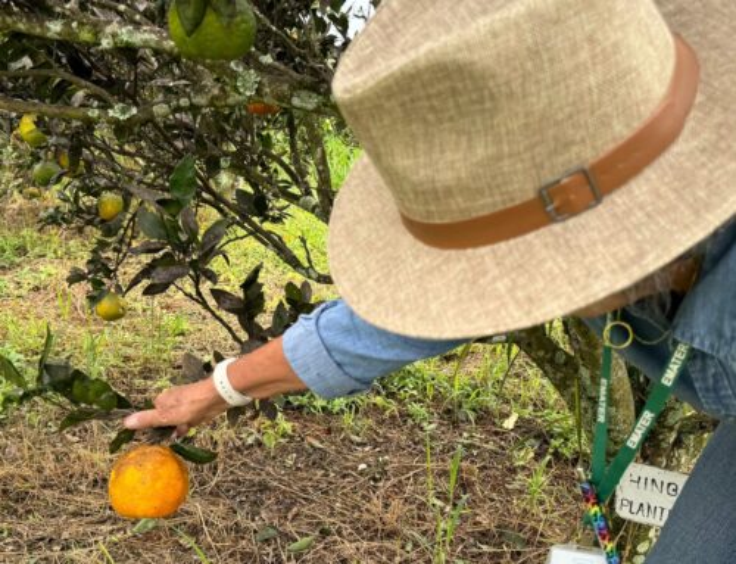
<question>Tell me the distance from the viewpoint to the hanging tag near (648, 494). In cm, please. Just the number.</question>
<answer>176.8</answer>
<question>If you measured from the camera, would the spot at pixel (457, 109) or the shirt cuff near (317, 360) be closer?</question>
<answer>spot at pixel (457, 109)</answer>
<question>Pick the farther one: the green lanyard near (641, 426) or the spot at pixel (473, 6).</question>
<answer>green lanyard near (641, 426)</answer>
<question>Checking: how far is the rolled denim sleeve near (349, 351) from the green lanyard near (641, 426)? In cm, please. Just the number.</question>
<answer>31.7</answer>
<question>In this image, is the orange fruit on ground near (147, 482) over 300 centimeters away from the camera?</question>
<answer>no</answer>
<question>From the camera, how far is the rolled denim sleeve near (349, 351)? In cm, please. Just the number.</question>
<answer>143.1</answer>
